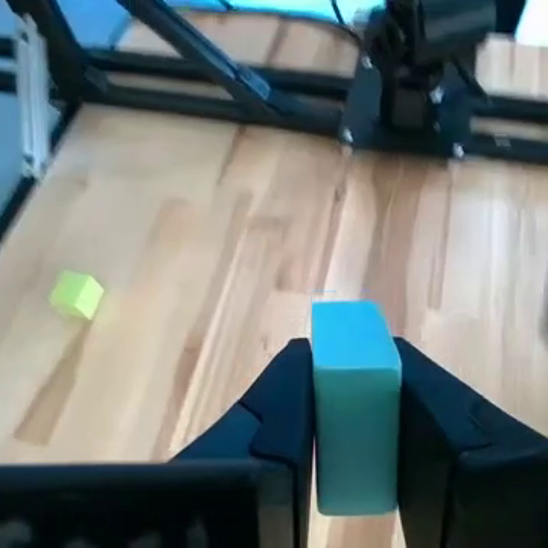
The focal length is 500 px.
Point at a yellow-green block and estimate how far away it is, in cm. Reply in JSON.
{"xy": [76, 294], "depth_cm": 41.9}
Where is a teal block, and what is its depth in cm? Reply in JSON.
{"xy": [352, 395], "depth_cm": 8.2}
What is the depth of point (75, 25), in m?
0.575
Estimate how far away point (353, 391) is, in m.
0.082
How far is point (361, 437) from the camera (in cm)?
8.4
